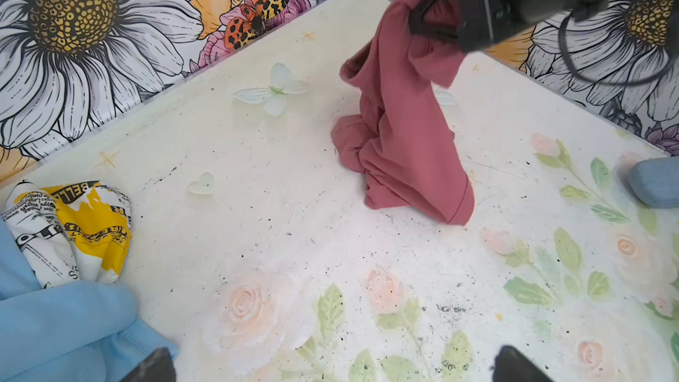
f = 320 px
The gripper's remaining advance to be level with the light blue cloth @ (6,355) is 0.092 meters.
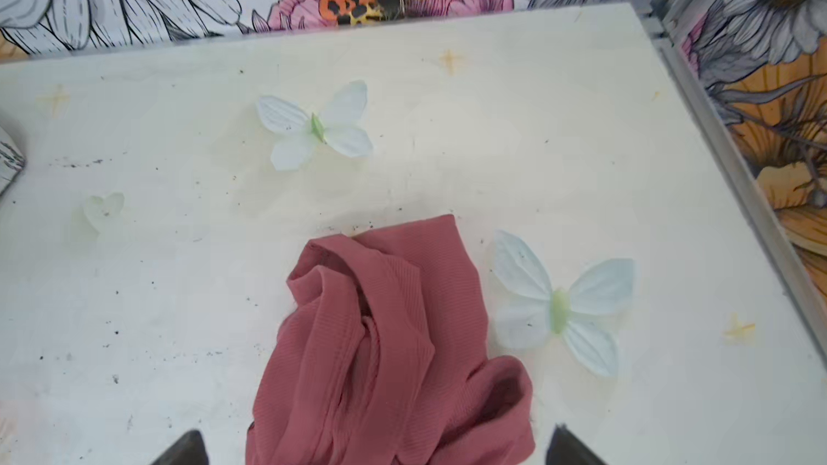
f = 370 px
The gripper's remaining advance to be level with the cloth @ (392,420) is 0.051 meters.
